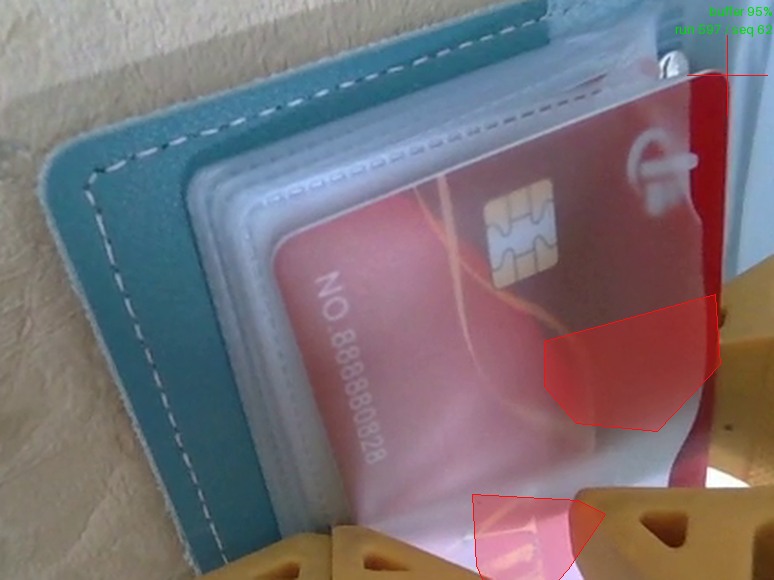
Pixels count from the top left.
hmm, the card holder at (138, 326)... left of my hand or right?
left

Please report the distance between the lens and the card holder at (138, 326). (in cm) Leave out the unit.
7.2

